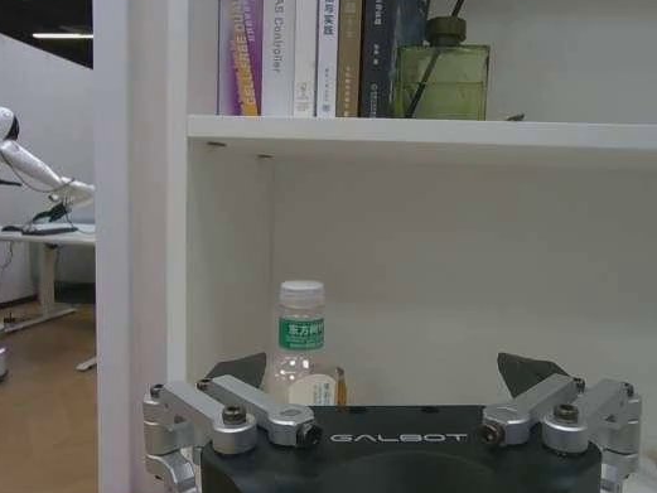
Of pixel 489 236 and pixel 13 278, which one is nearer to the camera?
pixel 489 236

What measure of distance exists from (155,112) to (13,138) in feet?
8.242

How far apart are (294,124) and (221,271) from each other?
18.0 cm

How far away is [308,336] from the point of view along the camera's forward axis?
43.7 cm

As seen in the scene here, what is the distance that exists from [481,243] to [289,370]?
1.004ft

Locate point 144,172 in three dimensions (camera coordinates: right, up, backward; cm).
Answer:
(-25.5, 10.3, -70.2)

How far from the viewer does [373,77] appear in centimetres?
43.6

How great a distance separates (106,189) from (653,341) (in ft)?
2.433

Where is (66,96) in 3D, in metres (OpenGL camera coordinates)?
(-2.241, 1.286, -4.354)

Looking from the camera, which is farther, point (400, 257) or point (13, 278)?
point (13, 278)

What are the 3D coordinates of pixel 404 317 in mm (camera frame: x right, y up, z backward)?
(98, -91, -636)

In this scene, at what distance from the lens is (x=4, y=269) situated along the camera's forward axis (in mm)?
3725

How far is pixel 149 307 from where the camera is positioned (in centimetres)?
72.1

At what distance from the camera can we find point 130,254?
715mm

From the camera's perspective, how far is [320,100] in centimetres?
44.7

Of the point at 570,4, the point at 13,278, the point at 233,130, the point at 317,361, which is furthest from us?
the point at 13,278

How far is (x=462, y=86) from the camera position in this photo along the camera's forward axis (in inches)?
18.82

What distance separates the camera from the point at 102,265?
0.711m

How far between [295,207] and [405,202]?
0.466 ft

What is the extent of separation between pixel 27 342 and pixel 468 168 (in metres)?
3.370

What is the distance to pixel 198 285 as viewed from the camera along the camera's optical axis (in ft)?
1.492

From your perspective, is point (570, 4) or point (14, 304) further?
point (14, 304)

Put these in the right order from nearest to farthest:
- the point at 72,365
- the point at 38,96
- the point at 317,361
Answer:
the point at 317,361 < the point at 72,365 < the point at 38,96
